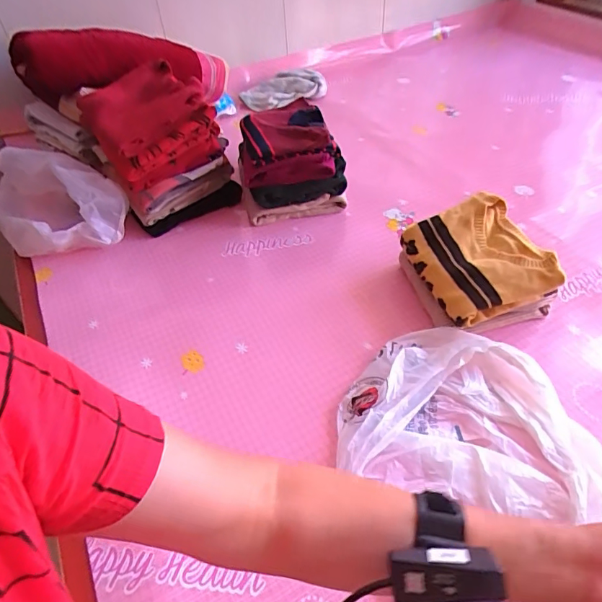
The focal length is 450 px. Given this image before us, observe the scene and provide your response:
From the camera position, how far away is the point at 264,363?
78.2 centimetres

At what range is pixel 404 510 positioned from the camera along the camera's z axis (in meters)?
0.334

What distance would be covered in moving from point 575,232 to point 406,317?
1.189 m

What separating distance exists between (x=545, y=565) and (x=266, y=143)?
0.860 metres

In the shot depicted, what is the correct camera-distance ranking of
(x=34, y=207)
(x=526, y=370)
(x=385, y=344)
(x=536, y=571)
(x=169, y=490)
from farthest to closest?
1. (x=34, y=207)
2. (x=385, y=344)
3. (x=526, y=370)
4. (x=536, y=571)
5. (x=169, y=490)

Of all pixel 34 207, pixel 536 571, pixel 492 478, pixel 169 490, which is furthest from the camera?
pixel 34 207

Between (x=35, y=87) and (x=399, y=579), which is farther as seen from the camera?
(x=35, y=87)

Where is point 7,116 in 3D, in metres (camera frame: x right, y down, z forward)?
(-0.795, -0.501, 1.227)

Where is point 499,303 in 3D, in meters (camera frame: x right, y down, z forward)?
(0.319, 0.003, 0.720)

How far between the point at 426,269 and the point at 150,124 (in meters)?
0.615

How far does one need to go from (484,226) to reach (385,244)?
0.750 feet

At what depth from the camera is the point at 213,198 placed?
107.7cm

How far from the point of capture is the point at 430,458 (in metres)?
0.639

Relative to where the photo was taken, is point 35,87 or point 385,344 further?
point 35,87

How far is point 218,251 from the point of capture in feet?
3.260

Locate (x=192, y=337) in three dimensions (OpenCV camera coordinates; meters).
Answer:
(-0.199, 0.066, 0.831)

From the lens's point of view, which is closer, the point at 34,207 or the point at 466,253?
the point at 466,253

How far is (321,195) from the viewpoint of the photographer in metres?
1.028

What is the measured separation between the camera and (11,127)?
1.245 meters

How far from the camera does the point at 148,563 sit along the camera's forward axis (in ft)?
1.867

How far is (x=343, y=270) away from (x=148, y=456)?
723 mm

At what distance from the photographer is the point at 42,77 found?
1037 mm

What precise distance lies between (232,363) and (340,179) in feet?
1.578
